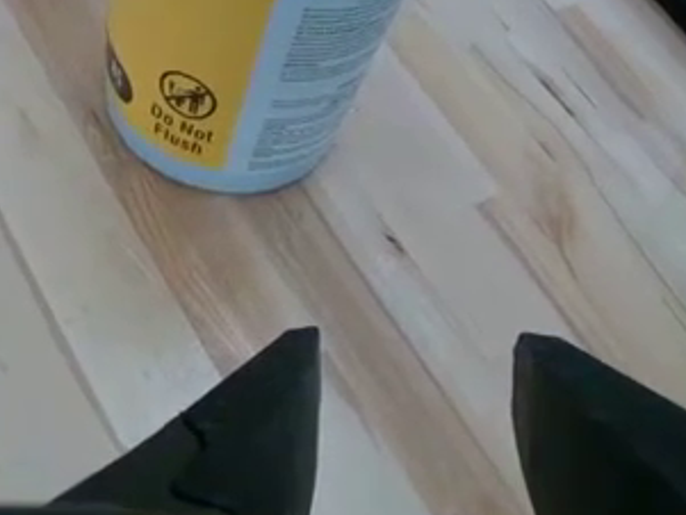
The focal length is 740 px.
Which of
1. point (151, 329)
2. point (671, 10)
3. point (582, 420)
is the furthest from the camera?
point (671, 10)

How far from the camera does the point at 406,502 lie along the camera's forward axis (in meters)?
0.29

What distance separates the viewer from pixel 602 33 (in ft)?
1.55

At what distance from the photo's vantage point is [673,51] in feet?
1.60

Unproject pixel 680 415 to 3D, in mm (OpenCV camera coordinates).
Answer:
(35, 16, 77)

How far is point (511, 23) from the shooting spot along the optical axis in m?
0.45

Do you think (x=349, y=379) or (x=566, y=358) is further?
(x=349, y=379)

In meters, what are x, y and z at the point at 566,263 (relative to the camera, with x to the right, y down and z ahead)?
(0.112, 0.003, 0.370)

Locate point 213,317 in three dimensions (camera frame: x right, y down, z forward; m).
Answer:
(-0.052, 0.024, 0.298)

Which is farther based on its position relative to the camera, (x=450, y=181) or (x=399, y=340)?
(x=450, y=181)

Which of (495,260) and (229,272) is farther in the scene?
(495,260)

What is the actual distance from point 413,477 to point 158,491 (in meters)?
0.24

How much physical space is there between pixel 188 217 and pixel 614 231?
0.22 m

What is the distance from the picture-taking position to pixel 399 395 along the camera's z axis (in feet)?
1.01

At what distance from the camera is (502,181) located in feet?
1.26

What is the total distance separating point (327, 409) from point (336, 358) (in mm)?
22

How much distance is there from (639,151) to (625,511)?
1.290 feet

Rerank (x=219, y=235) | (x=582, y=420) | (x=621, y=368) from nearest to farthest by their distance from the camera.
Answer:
(x=582, y=420), (x=219, y=235), (x=621, y=368)

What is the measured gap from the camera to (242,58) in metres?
0.25

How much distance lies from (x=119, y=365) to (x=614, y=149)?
0.973ft

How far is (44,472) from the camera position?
25.4cm

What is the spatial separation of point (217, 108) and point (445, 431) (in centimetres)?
15.8

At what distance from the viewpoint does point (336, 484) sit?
282 mm
